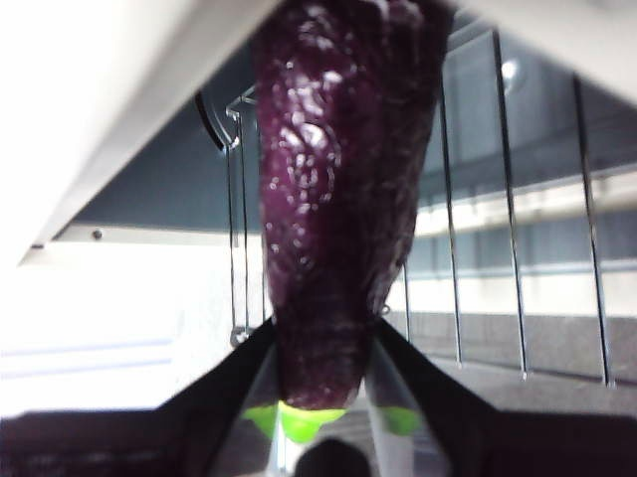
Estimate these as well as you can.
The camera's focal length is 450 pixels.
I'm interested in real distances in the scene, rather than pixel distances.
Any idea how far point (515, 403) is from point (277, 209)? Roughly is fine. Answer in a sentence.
It comes to 7 inches.

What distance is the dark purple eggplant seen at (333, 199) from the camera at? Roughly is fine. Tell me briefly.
Estimated at 3 inches.

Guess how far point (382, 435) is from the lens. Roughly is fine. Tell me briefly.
4 inches or so.

